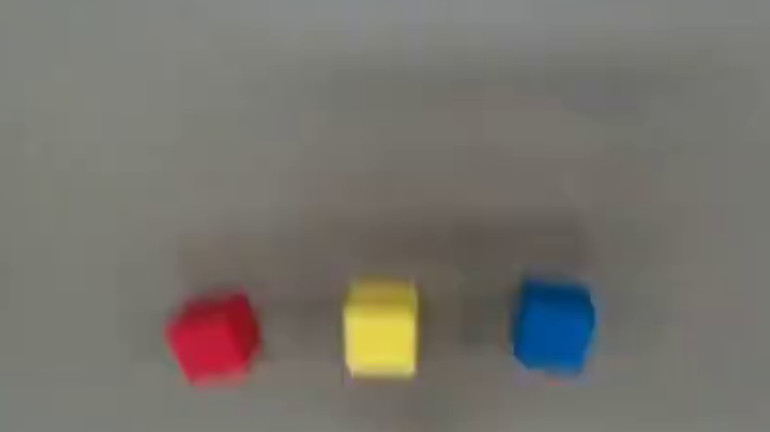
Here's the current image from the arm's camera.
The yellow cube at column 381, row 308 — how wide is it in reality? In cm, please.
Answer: Close to 5.2 centimetres.
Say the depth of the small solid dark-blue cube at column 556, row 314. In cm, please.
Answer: 52.2 centimetres or so.
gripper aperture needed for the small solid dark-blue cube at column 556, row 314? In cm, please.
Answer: That'd be about 5.6 centimetres.
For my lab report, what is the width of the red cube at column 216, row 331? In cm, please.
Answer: 6.5 centimetres wide.
